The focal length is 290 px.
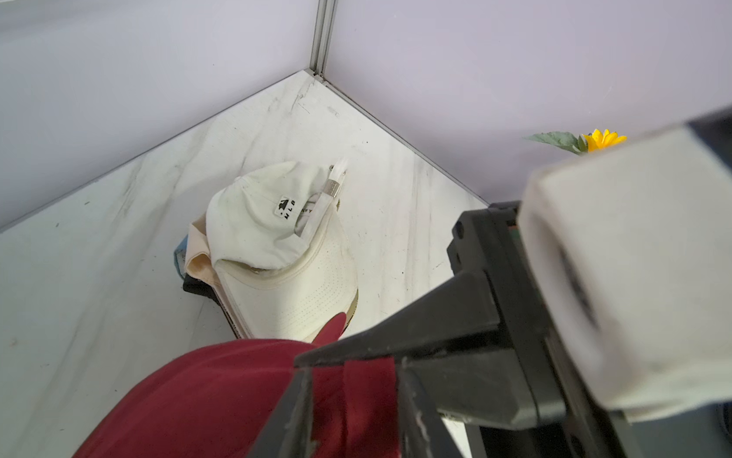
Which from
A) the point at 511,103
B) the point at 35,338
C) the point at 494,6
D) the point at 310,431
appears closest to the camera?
the point at 310,431

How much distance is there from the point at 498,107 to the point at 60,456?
0.804 m

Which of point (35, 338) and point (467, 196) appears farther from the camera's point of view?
point (467, 196)

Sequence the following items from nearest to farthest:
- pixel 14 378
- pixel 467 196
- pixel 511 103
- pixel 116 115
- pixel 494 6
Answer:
pixel 14 378, pixel 116 115, pixel 494 6, pixel 511 103, pixel 467 196

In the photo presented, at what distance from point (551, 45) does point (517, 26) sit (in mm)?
66

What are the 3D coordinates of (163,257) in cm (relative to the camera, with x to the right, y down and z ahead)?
(-29.1, 3.8, 41.7)

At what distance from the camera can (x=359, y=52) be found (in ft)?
2.314

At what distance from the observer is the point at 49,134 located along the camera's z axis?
1.214 feet

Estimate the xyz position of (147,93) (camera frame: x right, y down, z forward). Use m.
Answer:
(-0.344, -0.199, 0.448)

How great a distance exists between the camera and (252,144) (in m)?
0.566

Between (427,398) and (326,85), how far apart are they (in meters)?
0.807

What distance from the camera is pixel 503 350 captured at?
9.9 centimetres

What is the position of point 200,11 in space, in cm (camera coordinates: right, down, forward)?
(-25.7, -31.8, 44.2)

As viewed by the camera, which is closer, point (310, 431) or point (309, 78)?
point (310, 431)

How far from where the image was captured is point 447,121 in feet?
2.256

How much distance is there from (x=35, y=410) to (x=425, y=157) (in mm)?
774

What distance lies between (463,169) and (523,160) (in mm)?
136

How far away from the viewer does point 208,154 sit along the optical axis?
52.3cm

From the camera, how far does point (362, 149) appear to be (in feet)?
2.143

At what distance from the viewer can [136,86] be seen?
42.8 centimetres

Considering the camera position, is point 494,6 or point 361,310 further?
point 494,6

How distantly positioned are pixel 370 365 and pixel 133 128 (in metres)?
0.557

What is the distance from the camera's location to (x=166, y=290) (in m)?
0.398
